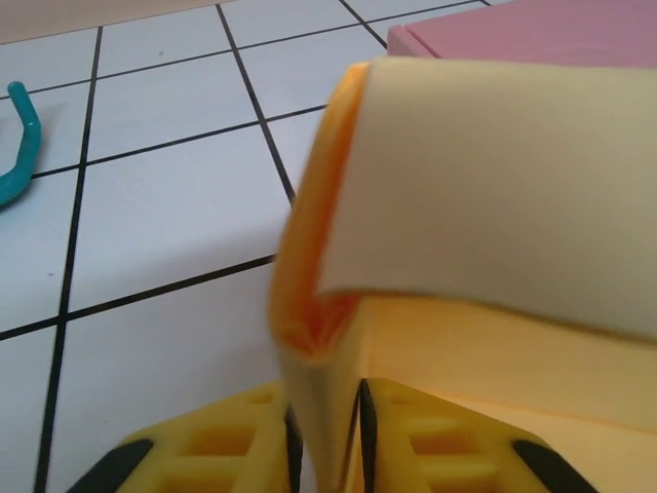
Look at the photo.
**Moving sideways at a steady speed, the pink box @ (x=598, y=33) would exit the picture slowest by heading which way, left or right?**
left

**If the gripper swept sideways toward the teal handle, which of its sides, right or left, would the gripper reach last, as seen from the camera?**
left

